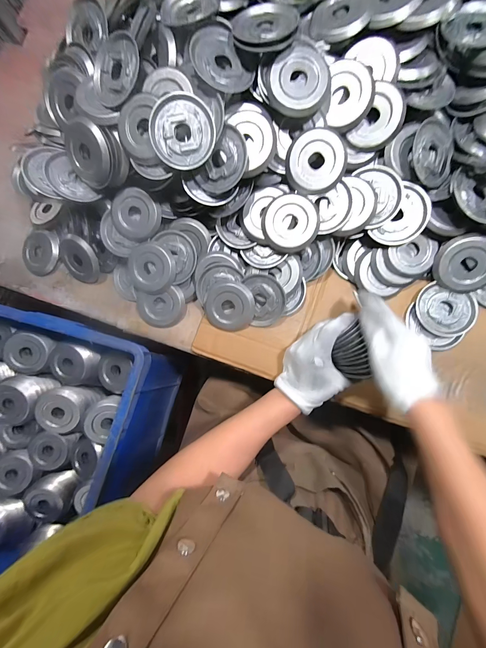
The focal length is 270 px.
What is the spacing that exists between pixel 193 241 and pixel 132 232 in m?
0.106

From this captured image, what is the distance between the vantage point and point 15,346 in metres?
0.503

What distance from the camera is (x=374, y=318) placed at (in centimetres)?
34.0

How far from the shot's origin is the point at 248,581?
0.630ft

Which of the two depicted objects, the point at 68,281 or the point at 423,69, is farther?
the point at 68,281

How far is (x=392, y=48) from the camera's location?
359 millimetres

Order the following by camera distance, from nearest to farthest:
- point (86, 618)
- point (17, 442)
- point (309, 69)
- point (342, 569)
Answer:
point (86, 618)
point (342, 569)
point (309, 69)
point (17, 442)

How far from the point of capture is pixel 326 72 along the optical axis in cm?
35.4

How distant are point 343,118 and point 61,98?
43.3cm

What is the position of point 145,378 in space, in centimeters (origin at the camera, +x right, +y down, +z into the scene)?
(-16.9, 9.5, 46.1)

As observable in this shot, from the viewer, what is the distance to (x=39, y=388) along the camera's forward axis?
51.9 centimetres

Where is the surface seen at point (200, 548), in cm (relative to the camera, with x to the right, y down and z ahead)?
(-3.4, 18.0, 21.4)

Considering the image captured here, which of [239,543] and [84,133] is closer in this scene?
[239,543]

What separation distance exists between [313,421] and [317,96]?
52.5 cm

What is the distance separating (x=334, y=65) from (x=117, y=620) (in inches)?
23.72

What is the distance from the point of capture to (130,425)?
1.529ft

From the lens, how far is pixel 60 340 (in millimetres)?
511

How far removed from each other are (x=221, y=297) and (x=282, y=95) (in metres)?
0.290

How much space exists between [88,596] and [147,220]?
445 millimetres

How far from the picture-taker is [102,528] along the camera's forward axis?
0.743ft

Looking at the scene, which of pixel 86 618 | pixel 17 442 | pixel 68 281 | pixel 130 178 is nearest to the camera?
pixel 86 618

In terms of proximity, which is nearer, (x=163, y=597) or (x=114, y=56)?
(x=163, y=597)

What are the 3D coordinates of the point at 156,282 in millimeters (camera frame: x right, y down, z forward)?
(-147, -70, 453)
